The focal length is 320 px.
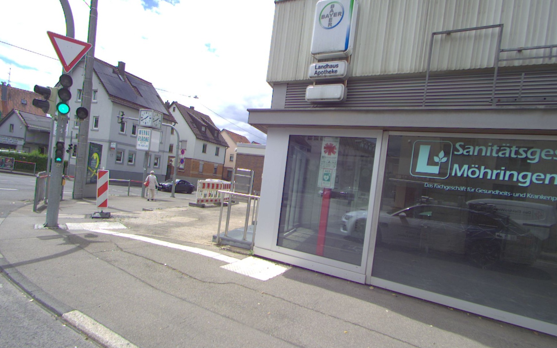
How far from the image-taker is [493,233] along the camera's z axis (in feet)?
44.1

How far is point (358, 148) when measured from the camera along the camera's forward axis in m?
5.14

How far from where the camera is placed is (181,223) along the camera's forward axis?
9.15 metres

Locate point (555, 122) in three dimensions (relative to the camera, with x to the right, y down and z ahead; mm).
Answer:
(3065, -544, 3648)

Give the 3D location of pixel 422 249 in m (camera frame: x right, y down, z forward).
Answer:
(3.76, 1.89, 8.39)

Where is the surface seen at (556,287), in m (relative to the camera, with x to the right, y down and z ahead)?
(5.12, 2.01, 5.91)

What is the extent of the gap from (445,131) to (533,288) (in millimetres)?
3547

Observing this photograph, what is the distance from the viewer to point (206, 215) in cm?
1165

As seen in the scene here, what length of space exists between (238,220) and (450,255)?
642 centimetres

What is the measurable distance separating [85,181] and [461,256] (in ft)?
50.6

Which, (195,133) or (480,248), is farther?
(195,133)

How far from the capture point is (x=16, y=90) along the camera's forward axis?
2405 inches

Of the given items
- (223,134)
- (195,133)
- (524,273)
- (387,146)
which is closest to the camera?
(387,146)

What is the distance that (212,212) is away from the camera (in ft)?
41.9

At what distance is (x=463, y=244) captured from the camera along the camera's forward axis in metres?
8.17

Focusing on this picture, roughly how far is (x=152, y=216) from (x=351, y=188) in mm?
7322

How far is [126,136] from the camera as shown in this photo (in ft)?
118

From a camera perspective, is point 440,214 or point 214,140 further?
point 214,140

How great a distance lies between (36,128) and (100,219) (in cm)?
3818

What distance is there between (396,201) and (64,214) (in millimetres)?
12602

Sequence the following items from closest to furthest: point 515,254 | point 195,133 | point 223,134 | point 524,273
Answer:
point 524,273
point 515,254
point 195,133
point 223,134

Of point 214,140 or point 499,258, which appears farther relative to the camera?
point 214,140

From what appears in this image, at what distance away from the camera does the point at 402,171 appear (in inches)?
570
